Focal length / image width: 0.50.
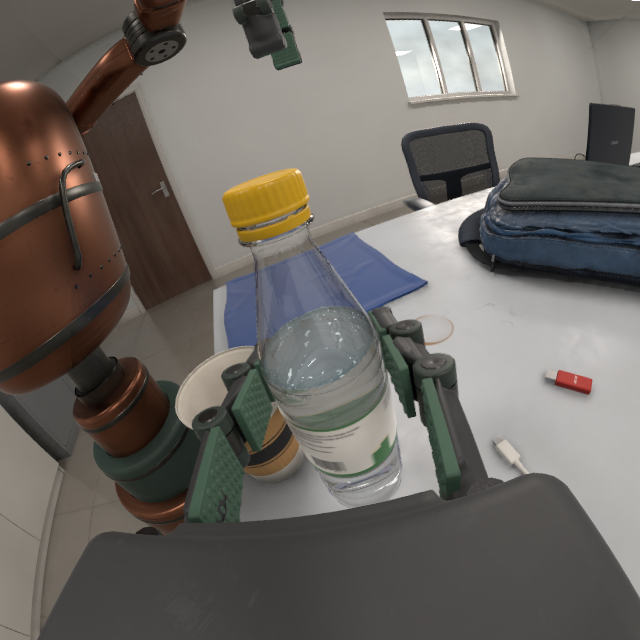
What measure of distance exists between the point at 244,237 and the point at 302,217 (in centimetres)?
2.2

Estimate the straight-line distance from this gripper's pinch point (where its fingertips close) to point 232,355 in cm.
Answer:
13.4

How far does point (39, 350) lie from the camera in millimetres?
323

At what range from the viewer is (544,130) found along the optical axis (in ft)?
10.59

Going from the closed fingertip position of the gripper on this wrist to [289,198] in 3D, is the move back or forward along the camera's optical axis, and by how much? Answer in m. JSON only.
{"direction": "back", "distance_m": 0.067}

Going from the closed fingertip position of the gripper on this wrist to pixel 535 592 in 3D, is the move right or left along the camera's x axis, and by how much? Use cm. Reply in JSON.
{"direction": "right", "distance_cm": 2.2}

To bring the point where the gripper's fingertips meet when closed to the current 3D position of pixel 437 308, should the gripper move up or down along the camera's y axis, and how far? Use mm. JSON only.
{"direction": "up", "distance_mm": 36}

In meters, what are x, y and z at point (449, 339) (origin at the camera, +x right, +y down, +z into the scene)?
(0.157, 0.024, 0.364)

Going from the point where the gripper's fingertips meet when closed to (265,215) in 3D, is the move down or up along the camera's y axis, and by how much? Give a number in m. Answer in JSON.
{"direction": "up", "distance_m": 0.055}

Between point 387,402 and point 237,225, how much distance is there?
0.358 ft

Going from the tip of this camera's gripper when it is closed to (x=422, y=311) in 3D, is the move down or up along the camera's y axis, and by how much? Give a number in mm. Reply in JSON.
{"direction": "up", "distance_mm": 32}

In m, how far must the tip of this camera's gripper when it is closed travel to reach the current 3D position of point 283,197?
0.09

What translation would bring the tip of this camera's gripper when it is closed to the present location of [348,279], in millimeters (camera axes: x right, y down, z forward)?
(47, -91, 382)

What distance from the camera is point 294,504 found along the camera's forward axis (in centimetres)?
24.9

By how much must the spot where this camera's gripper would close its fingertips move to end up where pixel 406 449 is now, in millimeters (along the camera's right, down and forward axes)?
(76, 98, 96)

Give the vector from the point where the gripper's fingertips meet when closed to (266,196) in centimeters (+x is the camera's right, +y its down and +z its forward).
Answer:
(-2.0, -6.1, -7.1)

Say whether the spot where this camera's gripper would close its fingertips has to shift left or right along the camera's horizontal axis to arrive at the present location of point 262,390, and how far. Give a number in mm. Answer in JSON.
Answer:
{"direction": "left", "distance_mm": 30}

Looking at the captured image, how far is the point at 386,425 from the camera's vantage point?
6.21 inches

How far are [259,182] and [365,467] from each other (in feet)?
0.49

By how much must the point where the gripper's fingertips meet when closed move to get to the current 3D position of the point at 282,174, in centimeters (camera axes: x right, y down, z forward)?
(-1.6, -7.0, -6.8)
